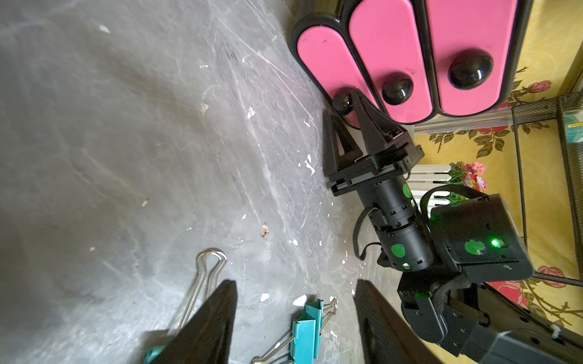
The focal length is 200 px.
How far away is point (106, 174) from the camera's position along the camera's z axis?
0.359 ft

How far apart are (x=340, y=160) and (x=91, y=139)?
234 mm

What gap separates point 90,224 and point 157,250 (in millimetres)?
36

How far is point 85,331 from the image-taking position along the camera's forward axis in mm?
103

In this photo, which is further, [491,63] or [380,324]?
[491,63]

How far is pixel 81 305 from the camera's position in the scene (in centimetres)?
10.2

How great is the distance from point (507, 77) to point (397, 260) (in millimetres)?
206

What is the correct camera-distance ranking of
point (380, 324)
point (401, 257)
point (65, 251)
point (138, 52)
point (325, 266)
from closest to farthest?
point (380, 324)
point (65, 251)
point (138, 52)
point (401, 257)
point (325, 266)

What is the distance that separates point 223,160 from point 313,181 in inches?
5.06

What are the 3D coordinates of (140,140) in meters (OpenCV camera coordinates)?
(-0.091, -0.020, 0.121)

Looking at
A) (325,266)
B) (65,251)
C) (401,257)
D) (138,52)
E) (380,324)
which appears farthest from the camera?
(325,266)

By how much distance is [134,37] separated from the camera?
0.389ft

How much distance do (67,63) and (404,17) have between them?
0.221 metres

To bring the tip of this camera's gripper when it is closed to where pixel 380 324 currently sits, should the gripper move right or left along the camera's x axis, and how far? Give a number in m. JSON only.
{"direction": "right", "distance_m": 0.030}

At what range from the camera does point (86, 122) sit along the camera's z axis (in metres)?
0.103

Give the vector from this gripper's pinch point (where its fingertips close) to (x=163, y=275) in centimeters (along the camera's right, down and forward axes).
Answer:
(-8.3, 0.9, 3.5)

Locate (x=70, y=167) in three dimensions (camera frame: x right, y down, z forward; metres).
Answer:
(-0.109, -0.004, 0.099)

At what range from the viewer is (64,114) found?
0.098 metres

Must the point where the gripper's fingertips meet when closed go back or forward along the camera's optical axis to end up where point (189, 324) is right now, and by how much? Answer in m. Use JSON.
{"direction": "back", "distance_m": 0.026}

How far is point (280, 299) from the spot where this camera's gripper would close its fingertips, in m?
0.138

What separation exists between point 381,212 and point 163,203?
22.0 centimetres

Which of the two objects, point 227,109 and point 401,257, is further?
point 401,257

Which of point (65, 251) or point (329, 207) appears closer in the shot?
point (65, 251)

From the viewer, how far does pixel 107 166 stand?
110 mm

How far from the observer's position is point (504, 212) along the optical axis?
17.9 cm

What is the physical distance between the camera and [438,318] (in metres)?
0.214

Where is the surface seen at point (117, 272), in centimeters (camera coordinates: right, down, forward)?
(-9.7, 5.0, 11.2)
